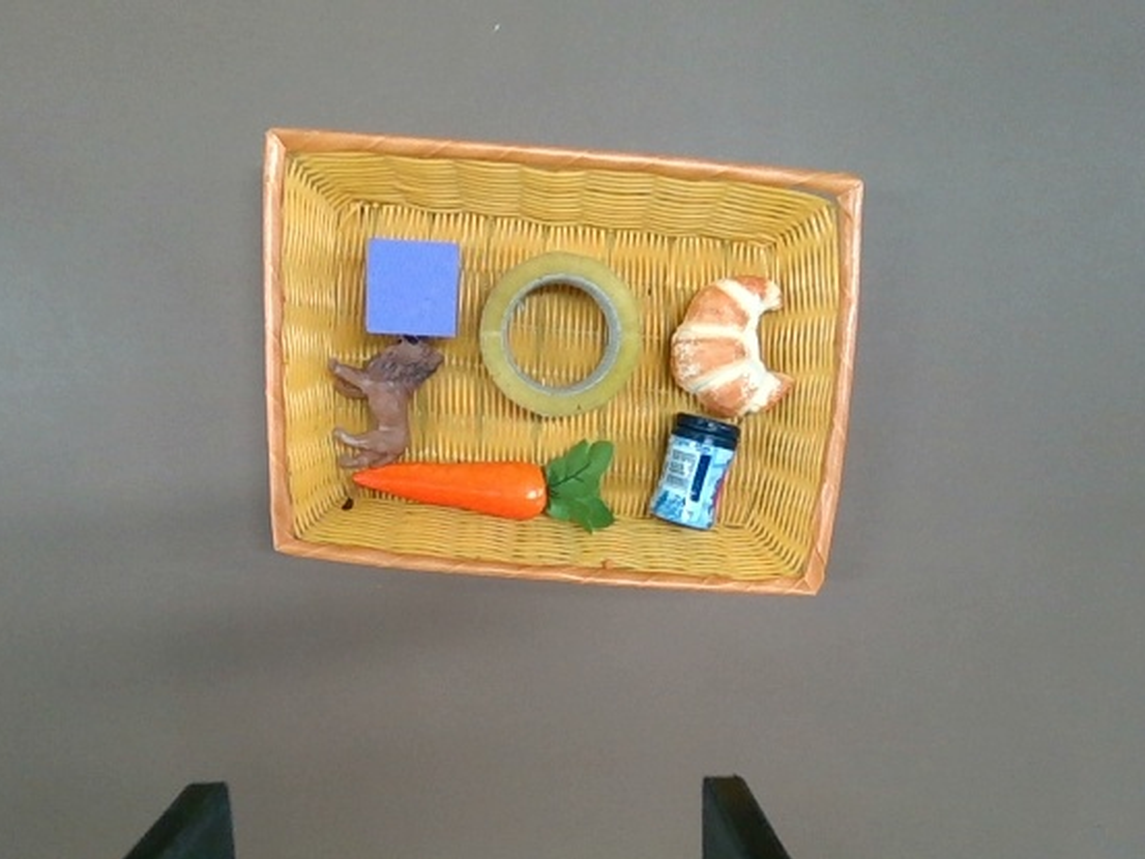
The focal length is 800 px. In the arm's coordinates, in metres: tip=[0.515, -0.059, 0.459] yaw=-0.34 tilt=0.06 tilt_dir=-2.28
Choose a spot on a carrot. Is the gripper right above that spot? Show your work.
Carrot: pixel (514, 491)
Where the gripper would land: (513, 483)
Error right in the image ≈ 0.001 m
Error up in the image ≈ -0.006 m
Image right, in the arm's axes = (cos(yaw), sin(yaw)) = (cos(-0.34), sin(-0.34)) = (0.943, -0.333)
Image up, in the arm's axes = (-sin(yaw), cos(yaw)) = (0.333, 0.943)
Move = error right × image right + error up × image up = 0.001 × (0.943, -0.333) + (-0.006) × (0.333, 0.943) = (-0.001, -0.006) m
Goal = tip + move = (0.515, -0.059) + (-0.001, -0.006) = (0.514, -0.065) m
Length of the move = √((-0.001)² + (-0.006)²) = 0.006 m
Lined up (within 0.02 m)? 0.006 < 0.02, so yes
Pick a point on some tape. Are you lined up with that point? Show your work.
Tape: pixel (584, 274)
Where the gripper would land: (513, 483)
Error right in the image ≈ 0.050 m
Error up in the image ≈ 0.146 m
Image right, in the arm's axes = (cos(yaw), sin(yaw)) = (cos(-0.34), sin(-0.34)) = (0.943, -0.333)
Image up, in the arm's axes = (-sin(yaw), cos(yaw)) = (0.333, 0.943)
Move = error right × image right + error up × image up = 0.050 × (0.943, -0.333) + 0.146 × (0.333, 0.943) = (0.096, 0.121) m
Goal = tip + move = (0.515, -0.059) + (0.096, 0.121) = (0.611, 0.062) m
Length of the move = √(0.096² + 0.121²) = 0.154 m
Lined up (within 0.02 m)? 0.154 ≥ 0.02, so no
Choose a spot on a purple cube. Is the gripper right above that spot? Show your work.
Purple cube: pixel (408, 274)
Where the gripper would land: (513, 483)
Error right in the image ≈ -0.067 m
Error up in the image ≈ 0.144 m
Image right, in the arm's axes = (cos(yaw), sin(yaw)) = (cos(-0.34), sin(-0.34)) = (0.943, -0.333)
Image up, in the arm's axes = (-sin(yaw), cos(yaw)) = (0.333, 0.943)
Move = error right × image right + error up × image up = -0.067 × (0.943, -0.333) + 0.144 × (0.333, 0.943) = (-0.015, 0.158) m
Goal = tip + move = (0.515, -0.059) + (-0.015, 0.158) = (0.500, 0.099) m
Length of the move = √((-0.015)² + 0.158²) = 0.159 m
Lined up (within 0.02 m)? 0.159 ≥ 0.02, so no
